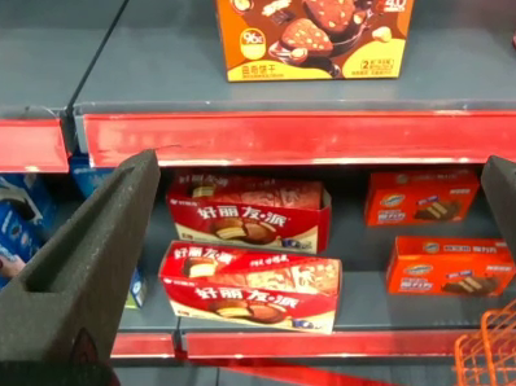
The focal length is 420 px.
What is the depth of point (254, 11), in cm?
27.3
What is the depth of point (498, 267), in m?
0.583
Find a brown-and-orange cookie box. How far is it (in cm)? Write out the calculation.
Location: (315, 11)
Endpoints: (218, 13), (410, 13)
Size in pixels = 410 − 218 = 192 px
Real size ≈ 12.8 cm
Distance from the camera = focal length × real size / size in pixels = 420 × 12.8 / 192 = 28.0 cm
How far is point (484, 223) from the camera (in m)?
0.704
